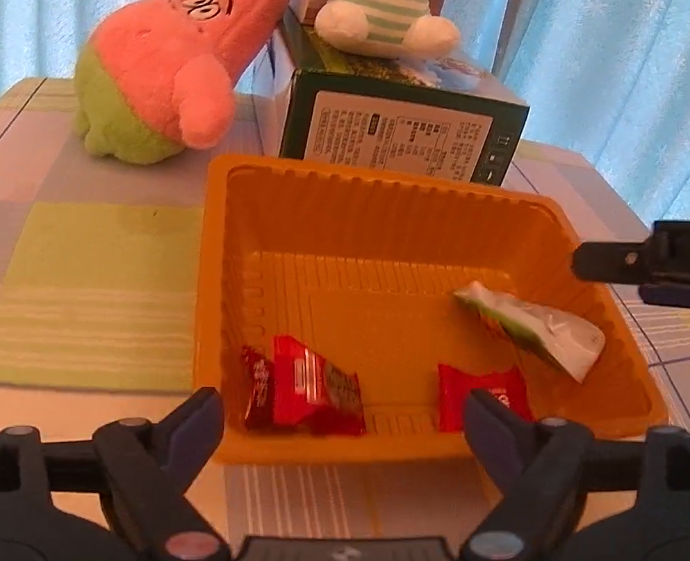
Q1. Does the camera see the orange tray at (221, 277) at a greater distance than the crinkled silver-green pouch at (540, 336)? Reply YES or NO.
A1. NO

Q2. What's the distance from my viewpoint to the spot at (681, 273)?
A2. 162 mm

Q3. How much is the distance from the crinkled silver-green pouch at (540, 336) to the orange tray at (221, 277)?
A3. 202 mm

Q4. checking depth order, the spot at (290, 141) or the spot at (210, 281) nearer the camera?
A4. The spot at (210, 281)

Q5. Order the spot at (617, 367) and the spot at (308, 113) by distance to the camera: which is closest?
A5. The spot at (617, 367)

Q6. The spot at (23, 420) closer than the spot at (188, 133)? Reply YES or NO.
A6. YES

